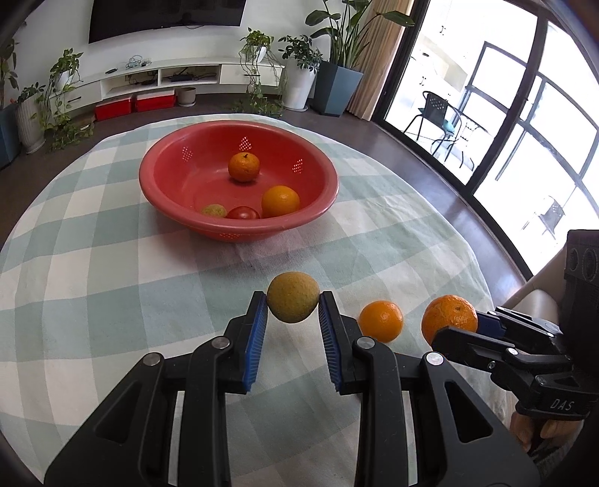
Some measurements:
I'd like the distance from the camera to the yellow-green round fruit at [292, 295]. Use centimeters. 11.1 centimeters
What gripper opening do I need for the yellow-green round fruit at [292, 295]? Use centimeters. 2.7 centimeters
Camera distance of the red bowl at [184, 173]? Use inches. 9.4 inches
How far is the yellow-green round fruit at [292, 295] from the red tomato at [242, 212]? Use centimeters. 11.1 centimeters
